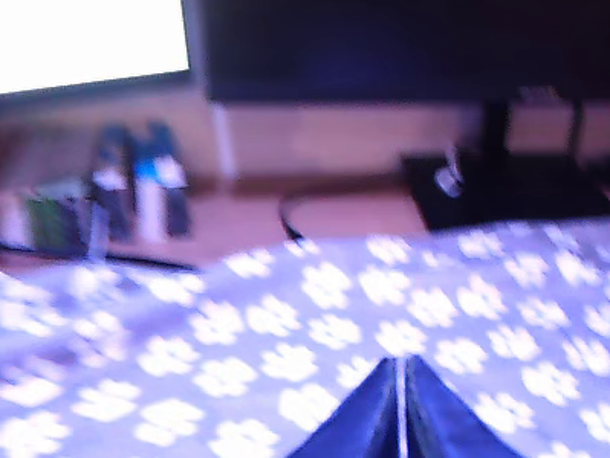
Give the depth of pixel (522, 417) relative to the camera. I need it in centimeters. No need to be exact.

Close to 38 centimeters.

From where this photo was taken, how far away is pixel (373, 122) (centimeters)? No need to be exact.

Approximately 69 centimeters.

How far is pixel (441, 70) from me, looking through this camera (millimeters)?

Its depth is about 538 millimeters.

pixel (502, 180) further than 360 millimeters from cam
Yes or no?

Yes.

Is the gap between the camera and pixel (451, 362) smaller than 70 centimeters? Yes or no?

Yes.

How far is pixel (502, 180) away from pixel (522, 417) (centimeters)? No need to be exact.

Around 32 centimeters, point to point.

